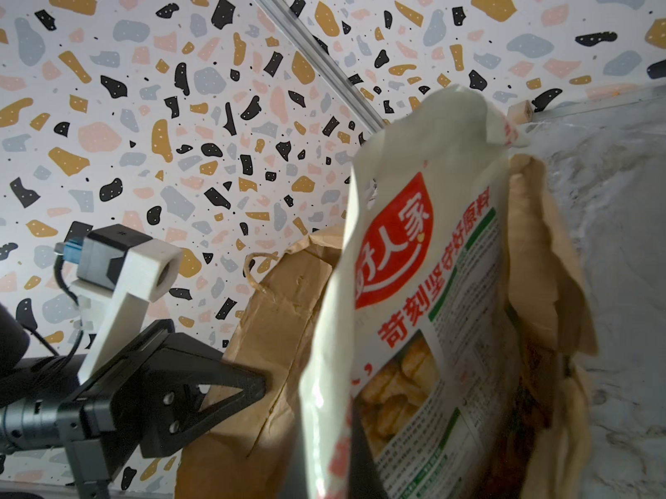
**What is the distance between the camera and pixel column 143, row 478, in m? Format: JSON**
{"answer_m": 0.63}

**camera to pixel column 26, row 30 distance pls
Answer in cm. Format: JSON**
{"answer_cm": 45}

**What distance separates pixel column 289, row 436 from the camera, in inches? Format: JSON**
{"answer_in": 8}

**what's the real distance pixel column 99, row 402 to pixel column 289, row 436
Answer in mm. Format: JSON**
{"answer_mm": 124}

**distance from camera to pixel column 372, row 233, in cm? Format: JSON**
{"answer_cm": 10}

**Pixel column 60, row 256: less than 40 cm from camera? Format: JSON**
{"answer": true}

